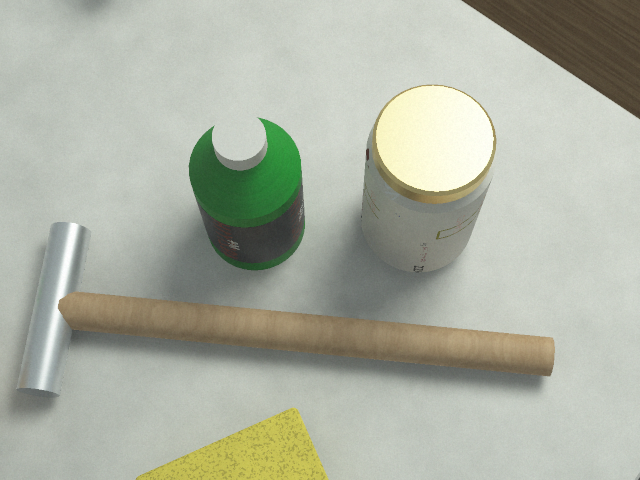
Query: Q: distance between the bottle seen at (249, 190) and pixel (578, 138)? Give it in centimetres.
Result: 25.9
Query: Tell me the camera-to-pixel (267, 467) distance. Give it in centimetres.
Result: 59.5
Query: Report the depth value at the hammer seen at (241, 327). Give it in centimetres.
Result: 62.8
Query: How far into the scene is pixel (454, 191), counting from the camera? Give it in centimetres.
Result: 54.5
